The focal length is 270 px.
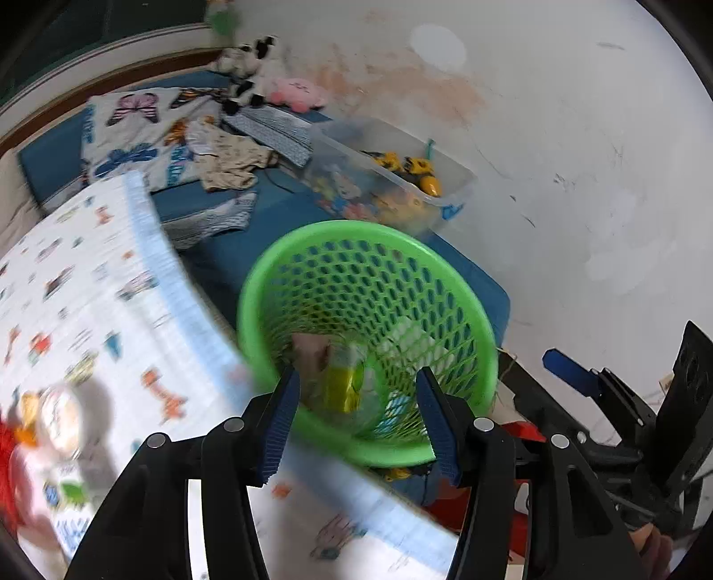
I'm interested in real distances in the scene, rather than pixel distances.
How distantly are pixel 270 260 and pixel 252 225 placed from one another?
0.525 m

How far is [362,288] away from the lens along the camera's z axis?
405 mm

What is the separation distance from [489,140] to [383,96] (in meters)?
0.383

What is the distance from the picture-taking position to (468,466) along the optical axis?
0.063 m

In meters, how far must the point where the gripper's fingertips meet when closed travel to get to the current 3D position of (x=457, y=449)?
0.069

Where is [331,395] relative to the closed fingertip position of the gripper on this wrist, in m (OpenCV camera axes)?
(-0.035, 0.099, 0.252)

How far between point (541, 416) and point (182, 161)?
1.070 m

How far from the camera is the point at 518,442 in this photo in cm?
6.9

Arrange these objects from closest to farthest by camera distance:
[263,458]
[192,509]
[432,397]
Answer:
[263,458] < [432,397] < [192,509]

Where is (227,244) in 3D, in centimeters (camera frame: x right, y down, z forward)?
(-33.4, -15.4, 64.7)

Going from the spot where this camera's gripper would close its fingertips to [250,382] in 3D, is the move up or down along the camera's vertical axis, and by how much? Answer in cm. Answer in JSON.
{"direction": "down", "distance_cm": 2.7}

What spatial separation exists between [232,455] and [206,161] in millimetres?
981

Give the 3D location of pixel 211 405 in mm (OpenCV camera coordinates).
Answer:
(-111, 78, 180)

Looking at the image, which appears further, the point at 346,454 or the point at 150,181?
the point at 150,181

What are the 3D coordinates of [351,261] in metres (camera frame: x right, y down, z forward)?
(-0.006, -0.055, 0.362)

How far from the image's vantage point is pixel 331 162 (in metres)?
0.676

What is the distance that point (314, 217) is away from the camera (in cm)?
78.2

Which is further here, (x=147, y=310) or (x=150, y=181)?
(x=150, y=181)

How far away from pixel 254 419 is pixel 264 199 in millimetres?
829

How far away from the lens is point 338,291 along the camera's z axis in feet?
1.316

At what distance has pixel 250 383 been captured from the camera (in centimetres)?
19.7

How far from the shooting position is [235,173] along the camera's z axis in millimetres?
783

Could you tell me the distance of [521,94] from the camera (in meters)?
0.472

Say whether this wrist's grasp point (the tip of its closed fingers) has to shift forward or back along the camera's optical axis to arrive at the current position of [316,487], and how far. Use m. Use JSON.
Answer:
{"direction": "forward", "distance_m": 0.035}

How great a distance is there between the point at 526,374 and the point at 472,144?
0.884 meters

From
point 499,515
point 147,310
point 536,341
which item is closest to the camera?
point 499,515
